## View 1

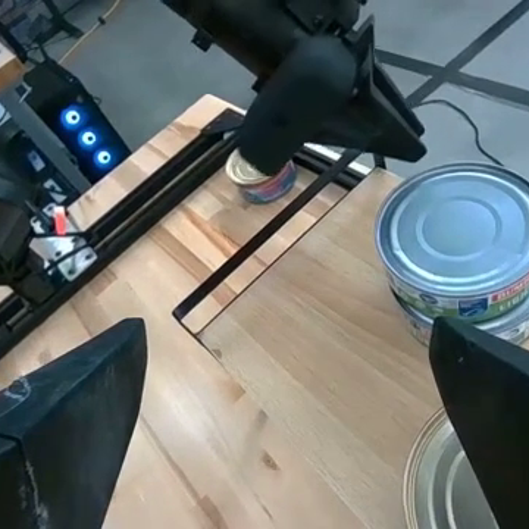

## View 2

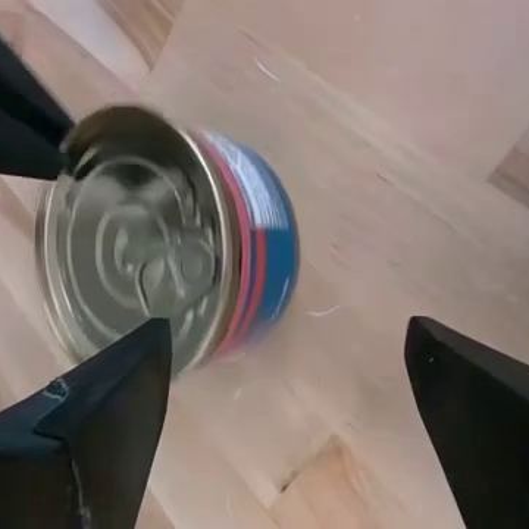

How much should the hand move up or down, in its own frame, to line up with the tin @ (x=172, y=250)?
Jog 0.5 inches up.
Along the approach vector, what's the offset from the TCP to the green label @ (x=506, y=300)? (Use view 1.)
The green label @ (x=506, y=300): 4.7 inches.
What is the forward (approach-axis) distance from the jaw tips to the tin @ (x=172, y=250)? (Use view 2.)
About 1.2 inches.
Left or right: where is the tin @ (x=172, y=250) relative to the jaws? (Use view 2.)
For the tin @ (x=172, y=250), it's left.
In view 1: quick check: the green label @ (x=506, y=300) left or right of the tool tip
Going by the photo, right.
